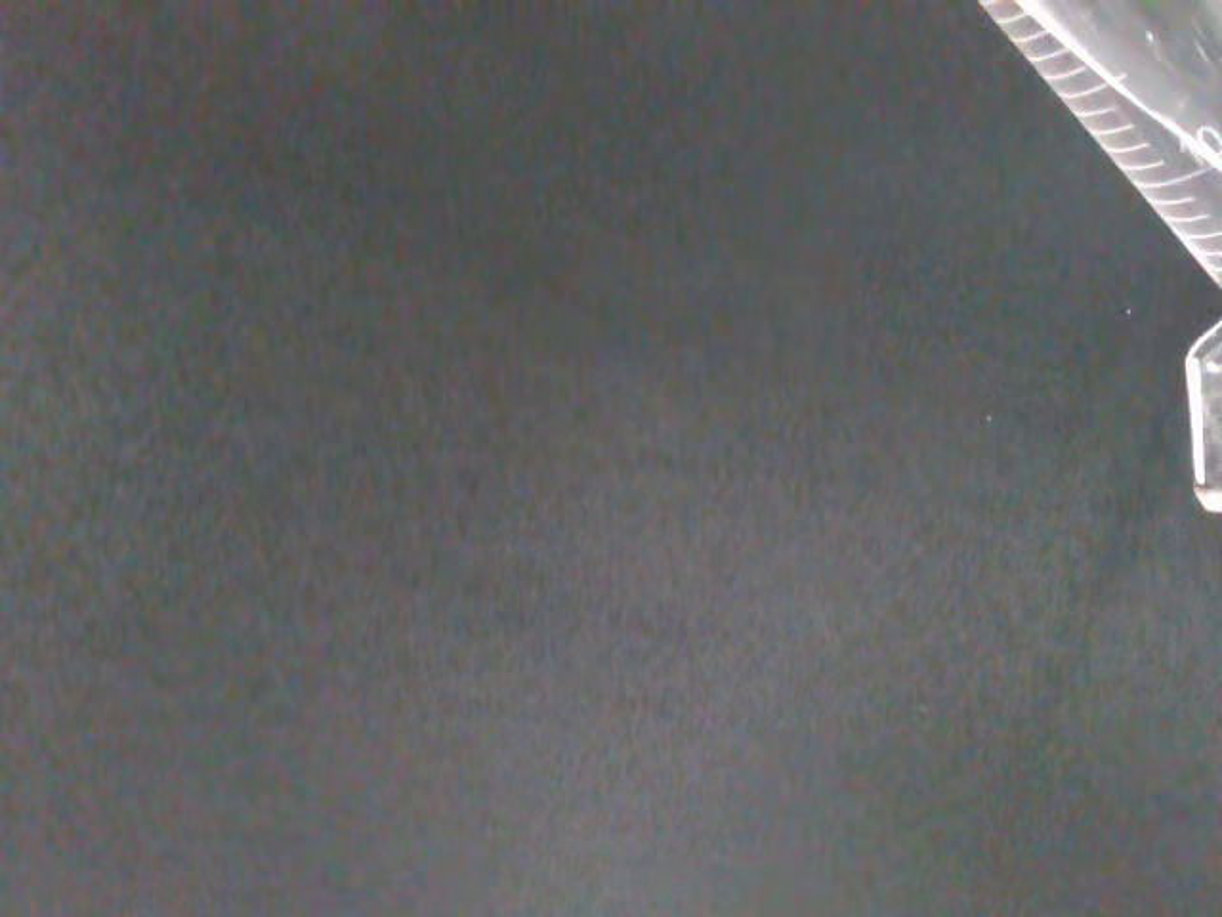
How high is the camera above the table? 27.7 centimetres
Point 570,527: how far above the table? 0.0 centimetres
